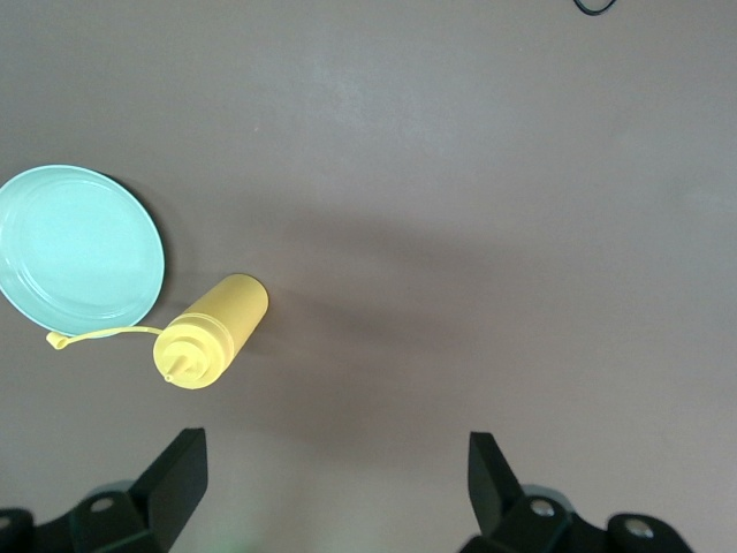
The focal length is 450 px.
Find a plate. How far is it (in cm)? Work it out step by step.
Location: (81, 242)
Edges: (82, 168), (82, 332)
Apparent span = 332 − 168 = 164 px
Physical span ≈ 19.3 cm
Depth = focal length × physical span / apparent span = 450 × 19.3 / 164 = 53.0 cm
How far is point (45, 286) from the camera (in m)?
0.524
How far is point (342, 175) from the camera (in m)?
0.497
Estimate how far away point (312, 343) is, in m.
0.551
